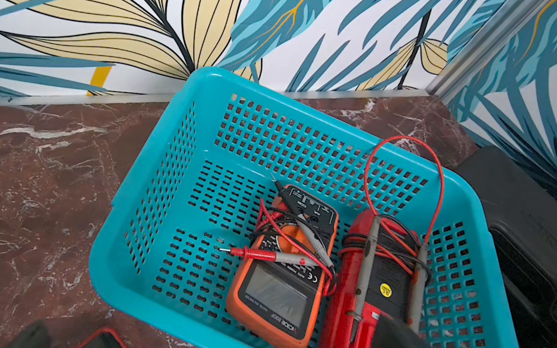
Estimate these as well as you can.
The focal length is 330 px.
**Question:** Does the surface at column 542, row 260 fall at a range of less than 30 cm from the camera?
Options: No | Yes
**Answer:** No

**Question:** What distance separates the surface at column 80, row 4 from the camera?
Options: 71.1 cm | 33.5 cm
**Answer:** 33.5 cm

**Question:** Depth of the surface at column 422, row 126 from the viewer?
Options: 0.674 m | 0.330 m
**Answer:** 0.674 m

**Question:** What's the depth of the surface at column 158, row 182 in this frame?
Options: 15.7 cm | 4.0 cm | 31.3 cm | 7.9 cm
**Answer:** 31.3 cm

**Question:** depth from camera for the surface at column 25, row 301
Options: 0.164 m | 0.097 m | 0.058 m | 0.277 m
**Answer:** 0.277 m

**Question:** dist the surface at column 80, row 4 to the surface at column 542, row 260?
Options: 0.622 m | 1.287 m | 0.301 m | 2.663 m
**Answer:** 0.622 m

